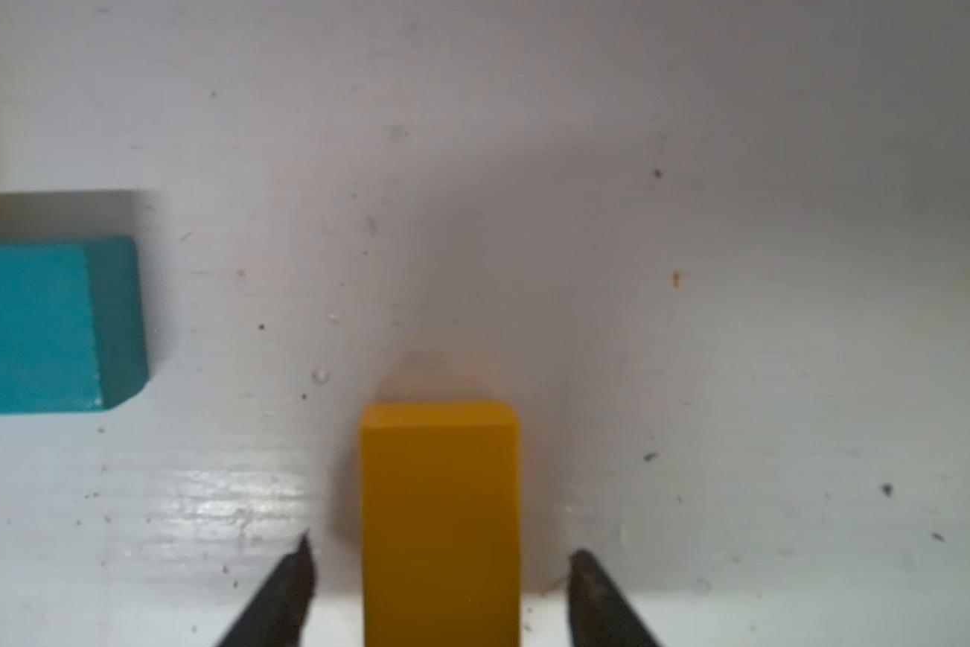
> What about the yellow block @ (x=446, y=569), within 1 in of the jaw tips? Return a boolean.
True
